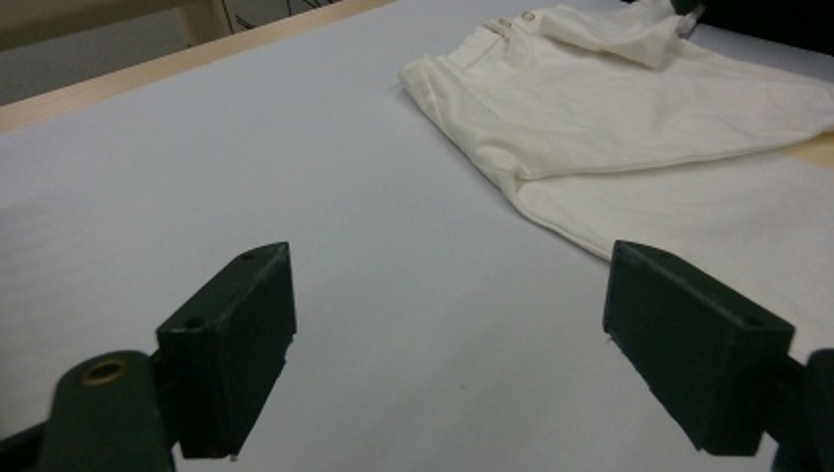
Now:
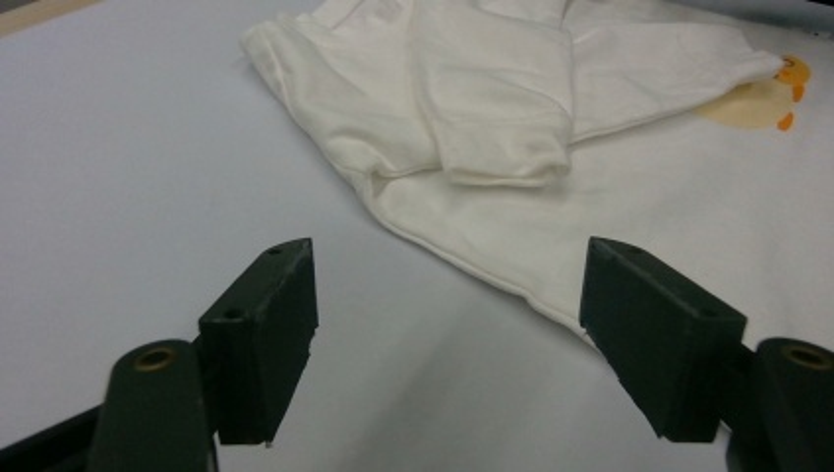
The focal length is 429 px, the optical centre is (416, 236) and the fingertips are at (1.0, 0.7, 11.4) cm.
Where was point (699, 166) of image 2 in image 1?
[789, 192]
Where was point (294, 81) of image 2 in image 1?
[447, 104]
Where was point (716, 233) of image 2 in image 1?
[806, 244]
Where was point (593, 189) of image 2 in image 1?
[694, 202]
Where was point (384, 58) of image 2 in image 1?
[512, 92]
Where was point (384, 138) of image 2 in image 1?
[524, 149]
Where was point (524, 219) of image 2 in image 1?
[638, 218]
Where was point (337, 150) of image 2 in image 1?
[485, 156]
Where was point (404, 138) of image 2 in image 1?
[540, 150]
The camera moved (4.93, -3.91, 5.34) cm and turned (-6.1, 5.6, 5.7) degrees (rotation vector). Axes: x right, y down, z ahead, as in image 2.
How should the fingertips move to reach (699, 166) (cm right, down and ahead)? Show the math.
Same point in image 1: (789, 192)
Lens distortion: small
With the camera's turn undone = (789, 192) rotated by (6.1, -5.6, -5.7) degrees = (720, 117)
Shift in y = 117 - 166 = -49 px
Pixels from centre = 117 - 236 = -119 px
Depth = (focal length · move down - pixels from centre · move ahead) / shift = (429 · (-3.91) - (-119) · 5.34) / (-49) = (-1677.39 - (-635.46)) / (-49) = -1041.93 / (-49) = 21.3 cm
Right of the camera = (x - centre x) · depth / focal length = (699 - 416) · 21.3 / 429 = 14.1 cm
Down from the camera = (y - centre y) · depth / focal length = (166 - 236) · 21.3 / 429 = -3.5 cm
From the fingertips = (right, down, depth) - fingertips = (14.1, -3.5, 21.3) - (1.0, 0.7, 11.4) = (13.1, -4.2, 9.9) cm
Between the fingers? no
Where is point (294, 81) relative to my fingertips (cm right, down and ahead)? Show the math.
Same point in image 1: (447, 104)
Lens distortion: small
With the camera's turn undone = (447, 104) rotated by (6.1, -5.6, -5.7) degrees = (389, 52)
Shift in x = 389 - 294 = 95 px
Pixels from centre = 389 - 416 = -27 px
Depth = (focal length · move right - pixels from centre · move ahead) / shift = (429 · 4.93 - (-27) · 5.34) / 95 = (2114.97 - (-144.18)) / 95 = 2259.15 / 95 = 23.8 cm
Right of the camera = (x - centre x) · depth / focal length = (294 - 416) · 23.8 / 429 = -6.8 cm
Down from the camera = (y - centre y) · depth / focal length = (81 - 236) · 23.8 / 429 = -8.6 cm
From the fingertips = (right, down, depth) - fingertips = (-6.8, -8.6, 23.8) - (1.0, 0.7, 11.4) = (-7.8, -9.3, 12.4) cm
Between the fingers? no
